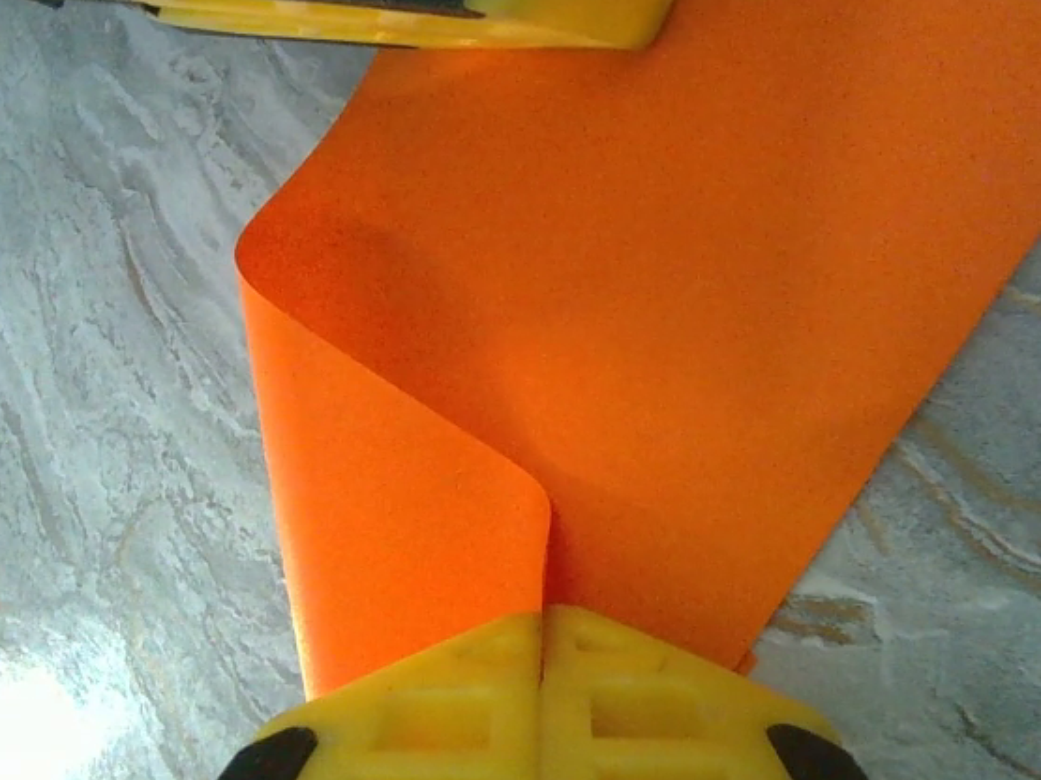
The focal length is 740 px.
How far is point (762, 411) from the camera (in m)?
0.09
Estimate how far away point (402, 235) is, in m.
0.12
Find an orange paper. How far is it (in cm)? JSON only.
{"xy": [670, 280], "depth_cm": 9.5}
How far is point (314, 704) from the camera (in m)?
0.07
